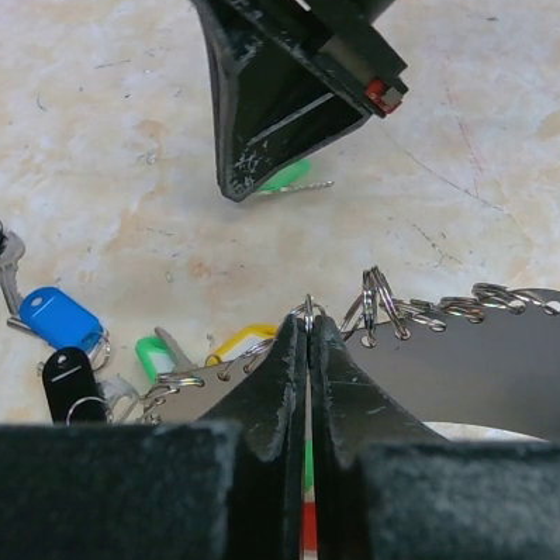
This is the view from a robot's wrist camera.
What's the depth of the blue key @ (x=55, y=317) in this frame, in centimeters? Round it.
26 centimeters

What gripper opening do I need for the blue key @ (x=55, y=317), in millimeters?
22 millimeters

